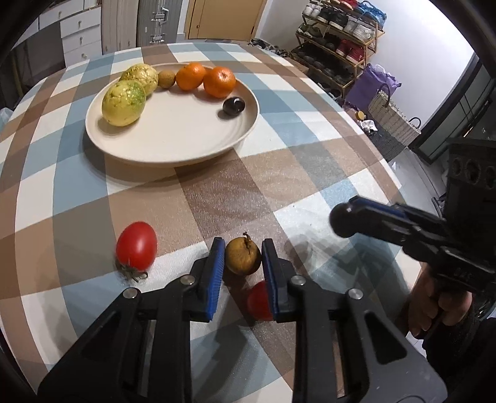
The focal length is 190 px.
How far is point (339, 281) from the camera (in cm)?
14.9
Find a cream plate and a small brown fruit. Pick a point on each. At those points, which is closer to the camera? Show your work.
Cream plate: at (174, 146), depth ~ 17.5 cm
Small brown fruit: at (242, 256), depth ~ 11.5 cm
Compare the depths: 11.5 < 17.5
Closer to the camera: small brown fruit
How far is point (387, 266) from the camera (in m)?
0.172
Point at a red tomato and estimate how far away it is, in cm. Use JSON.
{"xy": [136, 245], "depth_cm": 10.2}
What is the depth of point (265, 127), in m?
0.230
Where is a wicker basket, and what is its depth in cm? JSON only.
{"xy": [392, 119], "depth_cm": 73.0}
